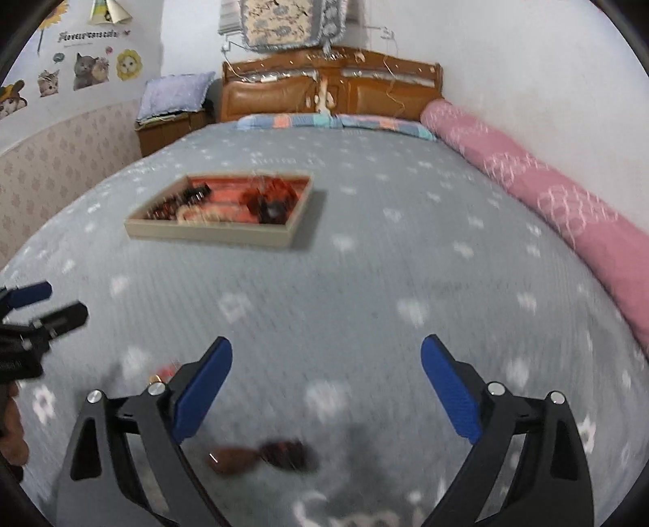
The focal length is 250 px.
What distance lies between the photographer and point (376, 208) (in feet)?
1.476

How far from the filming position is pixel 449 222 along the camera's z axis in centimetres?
41.9

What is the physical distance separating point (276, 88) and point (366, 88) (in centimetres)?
68.4

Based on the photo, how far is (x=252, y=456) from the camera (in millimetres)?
132

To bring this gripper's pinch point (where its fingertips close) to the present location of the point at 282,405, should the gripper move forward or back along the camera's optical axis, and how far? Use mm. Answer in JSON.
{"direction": "forward", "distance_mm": 43}

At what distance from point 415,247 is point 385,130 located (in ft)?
4.252

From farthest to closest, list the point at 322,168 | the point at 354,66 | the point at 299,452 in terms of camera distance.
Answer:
the point at 354,66 → the point at 322,168 → the point at 299,452

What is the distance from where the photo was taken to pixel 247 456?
131 millimetres

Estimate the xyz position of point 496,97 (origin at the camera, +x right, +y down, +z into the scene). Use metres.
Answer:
(0.921, -0.907, 0.868)

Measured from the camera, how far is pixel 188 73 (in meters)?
1.479

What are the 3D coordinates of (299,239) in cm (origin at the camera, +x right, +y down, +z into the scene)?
(-3.7, -3.9, 36.0)

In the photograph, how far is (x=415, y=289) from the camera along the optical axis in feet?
0.923

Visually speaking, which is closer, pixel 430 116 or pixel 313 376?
pixel 313 376

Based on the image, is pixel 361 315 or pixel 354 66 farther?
pixel 354 66

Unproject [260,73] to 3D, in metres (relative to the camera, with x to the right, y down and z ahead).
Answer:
(-0.522, -1.553, 1.523)

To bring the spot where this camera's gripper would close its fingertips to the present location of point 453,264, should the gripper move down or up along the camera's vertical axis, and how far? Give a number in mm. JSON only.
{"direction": "up", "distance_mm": 40}

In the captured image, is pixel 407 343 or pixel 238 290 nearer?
pixel 407 343

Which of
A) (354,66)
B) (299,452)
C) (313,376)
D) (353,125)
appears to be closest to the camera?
(299,452)

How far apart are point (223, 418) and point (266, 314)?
0.117 meters

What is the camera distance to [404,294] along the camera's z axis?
10.80 inches

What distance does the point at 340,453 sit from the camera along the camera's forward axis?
141 mm

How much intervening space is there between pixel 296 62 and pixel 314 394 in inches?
84.28

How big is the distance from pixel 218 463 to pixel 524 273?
44.8 cm

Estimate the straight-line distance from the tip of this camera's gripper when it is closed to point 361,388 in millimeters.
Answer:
89

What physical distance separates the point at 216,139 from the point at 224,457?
1.362 metres

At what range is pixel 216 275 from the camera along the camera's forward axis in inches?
11.45

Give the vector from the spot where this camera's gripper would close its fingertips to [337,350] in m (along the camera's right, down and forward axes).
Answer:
(0.010, 0.040, 0.088)
